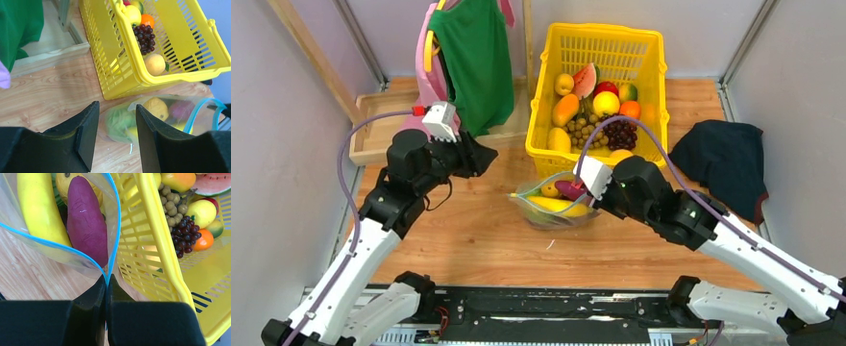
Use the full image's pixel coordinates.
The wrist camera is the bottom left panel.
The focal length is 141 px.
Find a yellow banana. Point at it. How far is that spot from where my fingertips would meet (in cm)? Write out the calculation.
Where the fingertips would meet: at (108, 277), depth ~ 14.9 cm
Yellow banana: at (38, 208), depth ~ 13.8 cm
Ahead = object depth - fingertip depth = 13.8 - 14.9 = -1.1 cm
Right of the fingertips ~ -6.9 cm
Down from the fingertips ~ -6.9 cm
Total distance = sqrt(ahead**2 + right**2 + down**2) = sqrt((-1.1)**2 + (-6.9)**2 + (-6.9)**2) = 9.8 cm
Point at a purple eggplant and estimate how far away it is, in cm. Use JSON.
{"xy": [86, 220], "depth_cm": 13.7}
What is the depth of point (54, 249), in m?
0.145
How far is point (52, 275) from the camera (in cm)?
31.7
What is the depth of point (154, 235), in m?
0.140
